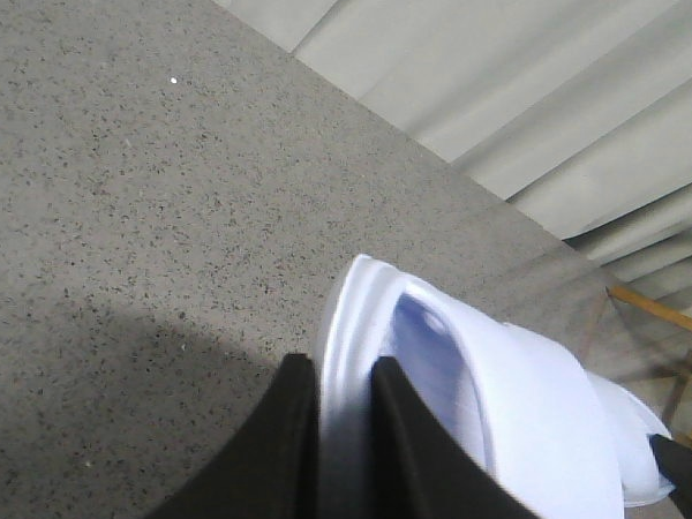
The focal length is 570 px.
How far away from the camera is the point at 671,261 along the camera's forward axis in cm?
103.6

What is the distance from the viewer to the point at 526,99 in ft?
2.01

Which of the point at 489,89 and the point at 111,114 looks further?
the point at 489,89

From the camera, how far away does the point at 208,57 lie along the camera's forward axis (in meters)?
0.43

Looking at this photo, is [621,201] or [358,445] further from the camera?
[621,201]

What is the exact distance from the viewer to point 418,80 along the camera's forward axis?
0.61m

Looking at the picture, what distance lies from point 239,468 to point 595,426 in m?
0.12

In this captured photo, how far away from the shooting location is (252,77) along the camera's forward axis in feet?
1.53

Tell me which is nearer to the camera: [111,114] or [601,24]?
[111,114]

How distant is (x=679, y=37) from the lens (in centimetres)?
58.7

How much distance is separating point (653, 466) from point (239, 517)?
0.38 meters

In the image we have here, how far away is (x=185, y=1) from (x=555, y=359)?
0.41 metres

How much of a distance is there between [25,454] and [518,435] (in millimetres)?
199

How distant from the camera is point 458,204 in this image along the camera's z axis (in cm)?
66.2

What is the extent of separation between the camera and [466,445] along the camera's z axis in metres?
0.14

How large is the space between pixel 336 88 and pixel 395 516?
0.53m

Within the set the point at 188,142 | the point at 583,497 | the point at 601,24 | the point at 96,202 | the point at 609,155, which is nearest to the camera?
the point at 583,497

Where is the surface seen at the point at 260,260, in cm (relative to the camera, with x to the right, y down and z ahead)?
(-5.8, 0.0, 38.0)

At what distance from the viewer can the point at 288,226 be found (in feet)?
1.37

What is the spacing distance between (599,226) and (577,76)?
14.98 inches

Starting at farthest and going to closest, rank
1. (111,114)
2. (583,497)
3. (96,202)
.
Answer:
(111,114) → (96,202) → (583,497)

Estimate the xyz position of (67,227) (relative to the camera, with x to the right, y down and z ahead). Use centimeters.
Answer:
(-14.1, -1.6, 28.8)

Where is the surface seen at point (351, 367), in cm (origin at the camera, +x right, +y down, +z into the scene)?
(0.1, 2.0, 10.5)
